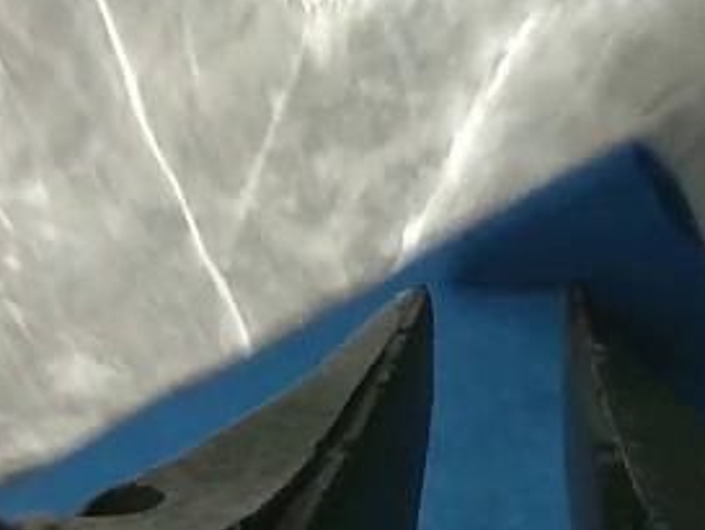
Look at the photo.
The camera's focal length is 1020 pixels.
Query: How far does the camera sit from pixel (287, 91)? Answer in a sentence.
Result: Pixel (287, 91) sits about 16.2 centimetres away.
Query: What is the depth value of pixel (690, 376)? Answer in a sentence.
Result: I'd estimate 14.8 centimetres.
Query: Estimate the distance from the camera to pixel (254, 107). Tell me briefly.
Result: Maybe 16.8 centimetres.
Query: Quick one: depth of pixel (71, 391)? Answer in a sentence.
Result: The depth is 24.0 centimetres.
Query: does pixel (275, 523) exceed 3 centimetres in distance from the camera
Write 1 for yes and 0 for no.
Result: 1
